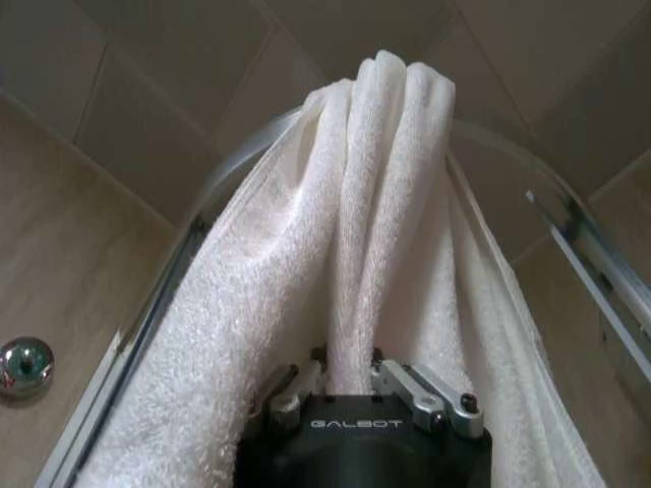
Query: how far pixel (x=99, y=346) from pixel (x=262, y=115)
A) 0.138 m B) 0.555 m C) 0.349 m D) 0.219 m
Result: B
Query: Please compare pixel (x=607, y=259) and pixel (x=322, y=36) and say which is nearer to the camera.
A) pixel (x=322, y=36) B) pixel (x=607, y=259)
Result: B
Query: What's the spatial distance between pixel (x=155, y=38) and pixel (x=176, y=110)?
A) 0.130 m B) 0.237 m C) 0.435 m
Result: A
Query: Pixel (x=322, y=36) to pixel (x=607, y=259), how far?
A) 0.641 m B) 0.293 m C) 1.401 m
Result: A
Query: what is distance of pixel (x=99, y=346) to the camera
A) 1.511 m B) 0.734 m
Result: B
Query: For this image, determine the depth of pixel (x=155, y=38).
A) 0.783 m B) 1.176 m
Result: A
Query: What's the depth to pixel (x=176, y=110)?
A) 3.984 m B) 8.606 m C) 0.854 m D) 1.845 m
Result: C
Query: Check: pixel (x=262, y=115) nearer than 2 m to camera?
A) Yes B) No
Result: A
